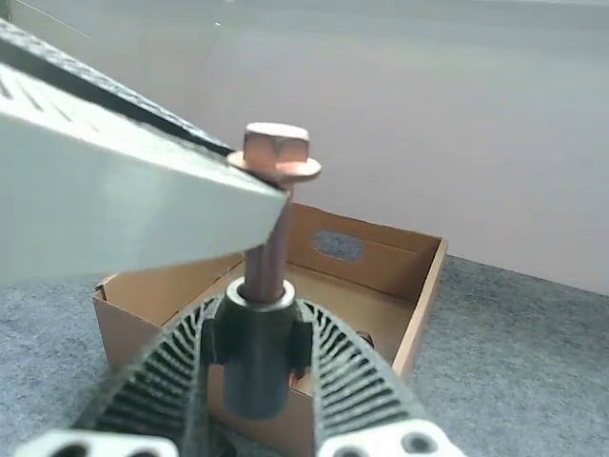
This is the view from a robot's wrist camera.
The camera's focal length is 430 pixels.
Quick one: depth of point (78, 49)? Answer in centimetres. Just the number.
56
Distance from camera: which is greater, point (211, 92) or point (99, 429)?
point (211, 92)
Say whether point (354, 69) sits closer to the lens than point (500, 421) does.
No
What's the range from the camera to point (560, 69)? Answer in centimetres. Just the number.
35
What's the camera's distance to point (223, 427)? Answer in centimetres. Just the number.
26
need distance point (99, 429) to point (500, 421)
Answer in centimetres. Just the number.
27
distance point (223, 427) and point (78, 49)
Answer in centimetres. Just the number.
51
